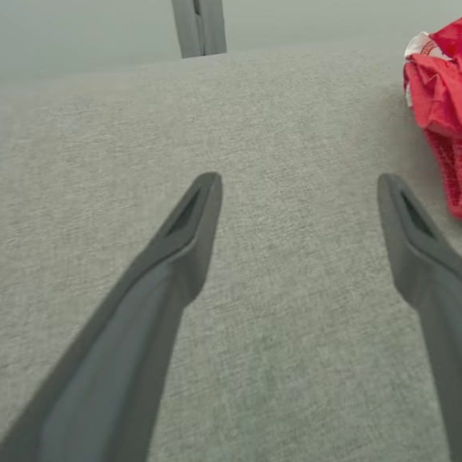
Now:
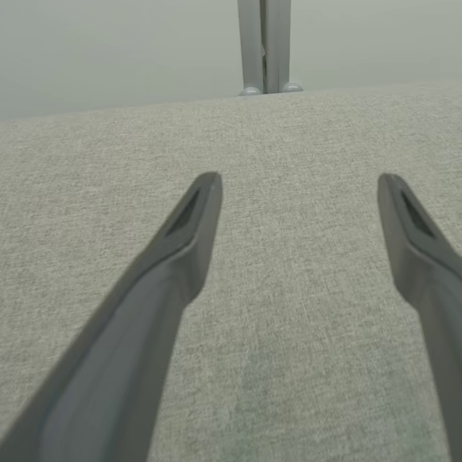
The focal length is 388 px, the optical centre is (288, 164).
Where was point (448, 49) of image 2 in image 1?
[376, 11]
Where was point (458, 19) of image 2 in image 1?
out of view
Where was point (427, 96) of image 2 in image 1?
[336, 46]
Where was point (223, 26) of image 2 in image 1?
out of view
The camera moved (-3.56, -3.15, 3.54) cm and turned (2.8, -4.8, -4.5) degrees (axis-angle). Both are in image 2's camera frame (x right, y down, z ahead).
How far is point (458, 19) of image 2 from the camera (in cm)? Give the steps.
Same point in image 1: out of view, so can't triangulate
Depth: about 64.9 cm
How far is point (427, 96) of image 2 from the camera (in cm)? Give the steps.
Same point in image 1: (336, 46)
Lens distortion: small
Corrected for the turn = (336, 46) rotated by (-2.8, 4.8, 4.5) degrees = (377, 70)
Disparity in x = 377 - 427 = -50 px
Pixels from centre = 377 - 288 = 89 px
Depth = (focal length * move right - pixels from centre * move ahead) / disparity = (388 * (-3.56) - 89 * 3.54) / (-50) = (-1381.28 - 315.06) / (-50) = -1696.34 / (-50) = 33.9 cm
